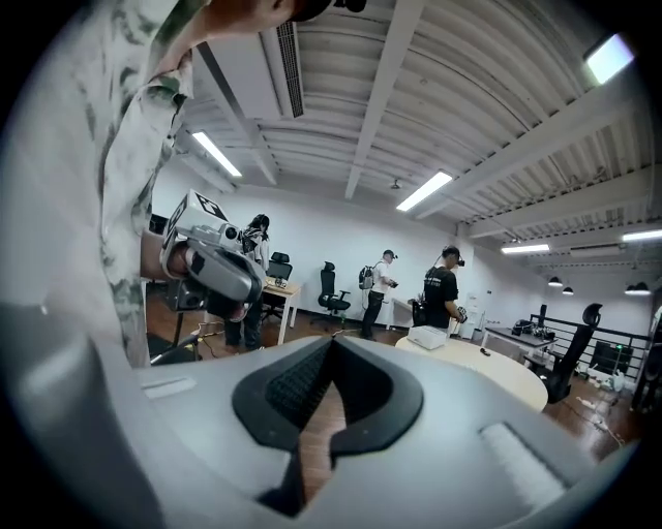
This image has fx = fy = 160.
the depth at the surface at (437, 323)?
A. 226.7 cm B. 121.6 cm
B
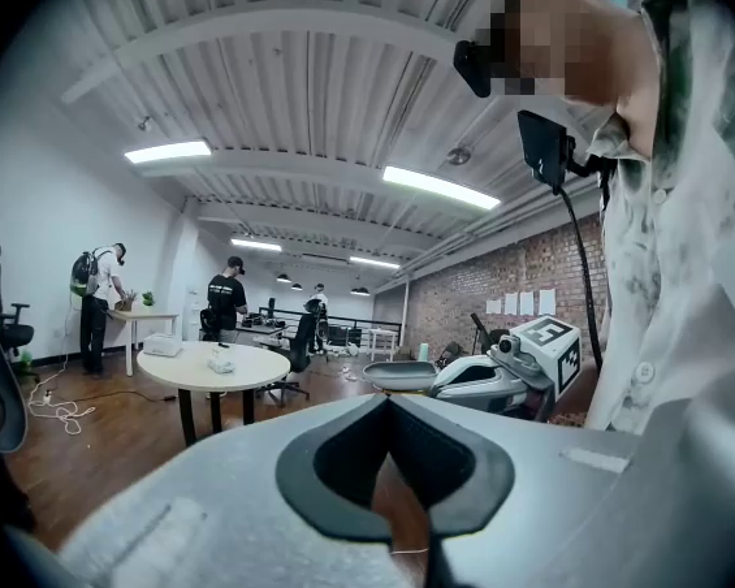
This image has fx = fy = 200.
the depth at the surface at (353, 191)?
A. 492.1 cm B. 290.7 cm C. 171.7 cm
B
